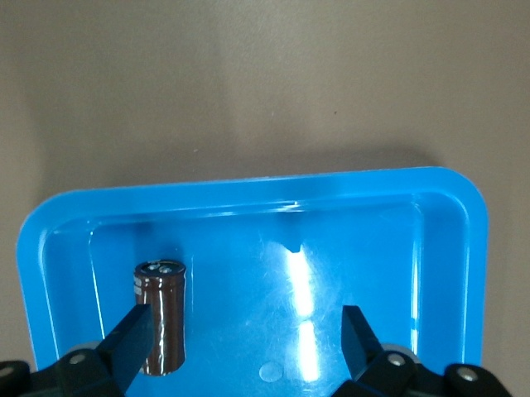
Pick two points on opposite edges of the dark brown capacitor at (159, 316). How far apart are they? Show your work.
True size ≈ 6.6 cm
Opposite edges: (159, 260), (159, 375)
Size in the image = 375 − 260 = 115 px
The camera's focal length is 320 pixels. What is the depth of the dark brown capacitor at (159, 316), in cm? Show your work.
Distance = focal length × true size ÷ size in the image = 320 × 6.6 ÷ 115 = 18.4 cm
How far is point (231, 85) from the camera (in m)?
0.193
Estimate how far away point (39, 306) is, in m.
0.172
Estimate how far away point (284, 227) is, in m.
0.206
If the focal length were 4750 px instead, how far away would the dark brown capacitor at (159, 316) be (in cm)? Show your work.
Distance = focal length × true size ÷ size in the image = 4750 × 6.6 ÷ 115 = 272.6 cm
